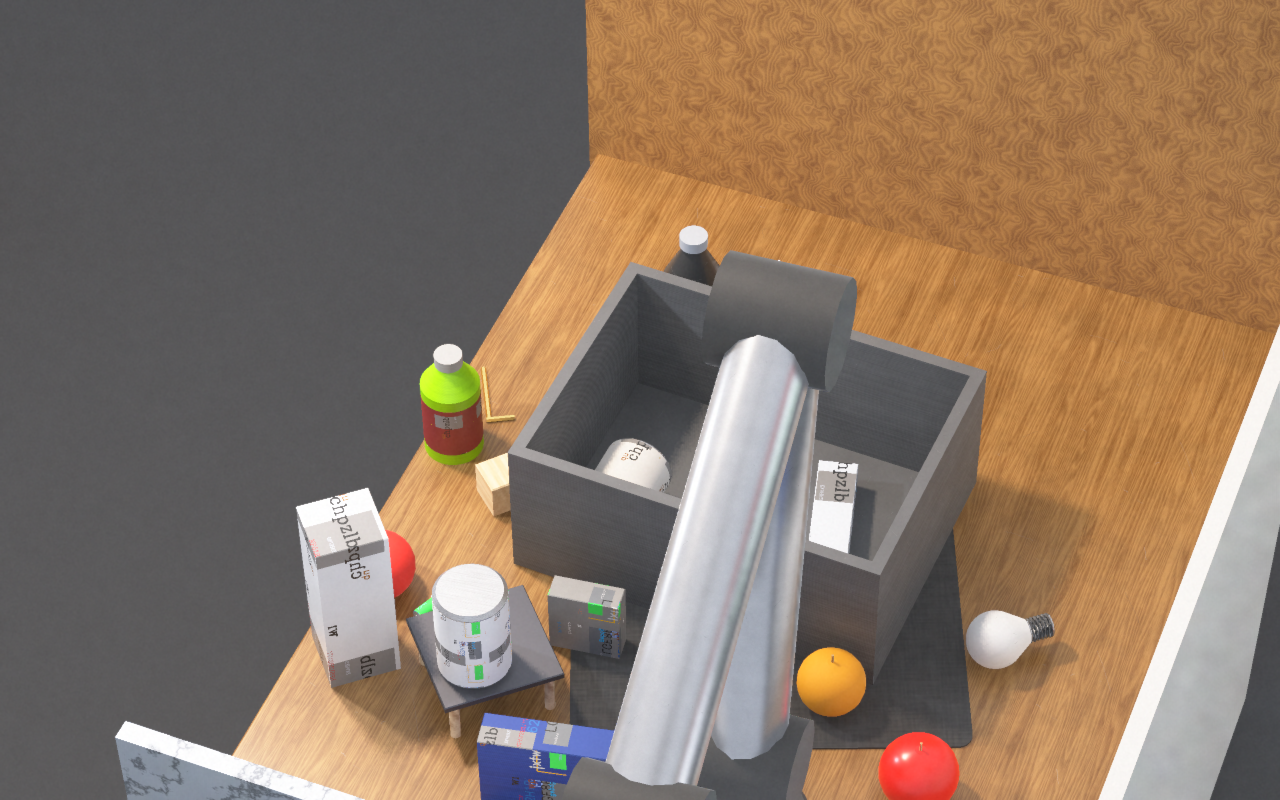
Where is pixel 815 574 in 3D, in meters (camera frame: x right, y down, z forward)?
(0.172, 0.171, 3.264)

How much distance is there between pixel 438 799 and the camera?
3256 millimetres

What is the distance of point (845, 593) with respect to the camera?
3.264 meters

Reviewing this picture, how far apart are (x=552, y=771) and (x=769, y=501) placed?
56.9 cm

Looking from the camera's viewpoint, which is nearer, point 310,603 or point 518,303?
point 310,603

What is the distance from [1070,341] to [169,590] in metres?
1.283

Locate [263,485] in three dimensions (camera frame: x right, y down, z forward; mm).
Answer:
(-499, 113, 4420)

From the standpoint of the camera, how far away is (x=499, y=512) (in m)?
3.507

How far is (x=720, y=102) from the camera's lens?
3.765 metres

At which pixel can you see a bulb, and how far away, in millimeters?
(1004,637), 3322 millimeters

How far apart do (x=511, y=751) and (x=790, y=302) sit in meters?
0.642

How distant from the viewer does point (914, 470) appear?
3.541 m

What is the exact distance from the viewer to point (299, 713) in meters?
3.330

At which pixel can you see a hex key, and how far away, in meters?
(487, 401), 3.617 meters

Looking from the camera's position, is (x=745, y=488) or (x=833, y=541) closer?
(x=745, y=488)

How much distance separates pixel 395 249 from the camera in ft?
15.515

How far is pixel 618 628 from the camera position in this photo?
10.945 feet

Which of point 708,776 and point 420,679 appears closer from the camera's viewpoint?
point 708,776

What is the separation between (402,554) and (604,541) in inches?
8.20
